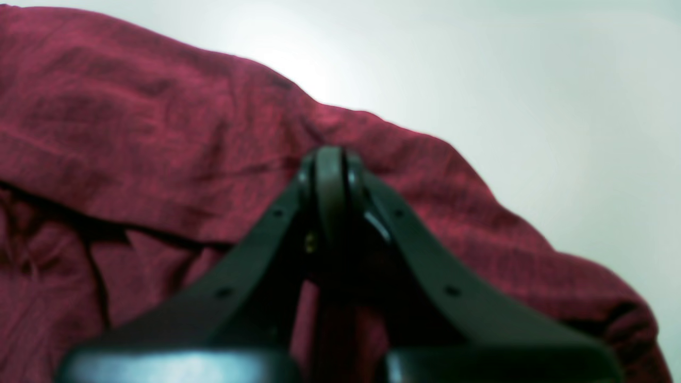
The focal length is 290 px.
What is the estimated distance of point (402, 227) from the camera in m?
0.080

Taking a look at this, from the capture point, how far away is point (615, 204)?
109mm

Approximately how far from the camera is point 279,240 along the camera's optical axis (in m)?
0.076

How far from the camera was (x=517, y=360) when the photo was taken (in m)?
0.037

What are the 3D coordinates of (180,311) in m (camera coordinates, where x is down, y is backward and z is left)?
(0.022, -0.054, 0.030)

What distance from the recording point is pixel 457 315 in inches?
2.06

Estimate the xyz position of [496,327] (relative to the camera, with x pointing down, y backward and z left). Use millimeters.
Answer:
(23, -49, -26)

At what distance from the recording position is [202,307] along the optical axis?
2.15 inches

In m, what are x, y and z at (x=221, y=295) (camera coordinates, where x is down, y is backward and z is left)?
(0.021, -0.059, 0.024)

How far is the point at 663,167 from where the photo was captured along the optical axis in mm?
110

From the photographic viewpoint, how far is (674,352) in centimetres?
9.1

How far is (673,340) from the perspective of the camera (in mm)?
92
